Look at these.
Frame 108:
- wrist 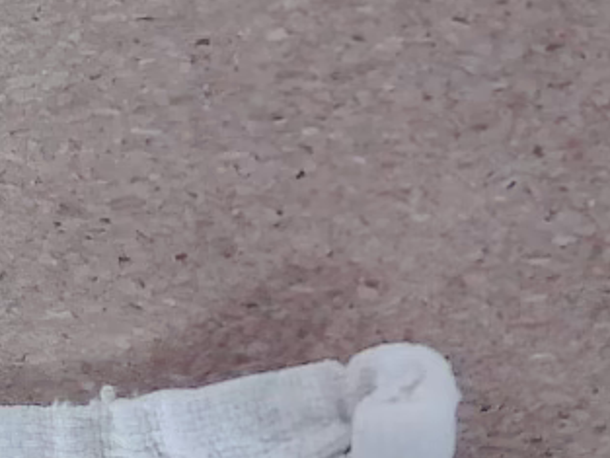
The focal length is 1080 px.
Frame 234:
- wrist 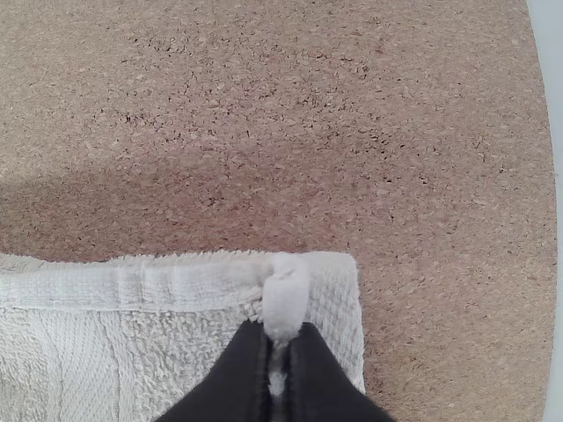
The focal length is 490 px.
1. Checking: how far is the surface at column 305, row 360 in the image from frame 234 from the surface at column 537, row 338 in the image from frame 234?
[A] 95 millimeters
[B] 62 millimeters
[A] 95 millimeters
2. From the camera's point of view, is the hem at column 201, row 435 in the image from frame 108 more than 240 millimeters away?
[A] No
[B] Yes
[A] No
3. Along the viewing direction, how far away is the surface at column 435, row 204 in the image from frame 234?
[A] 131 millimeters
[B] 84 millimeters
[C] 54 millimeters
[A] 131 millimeters
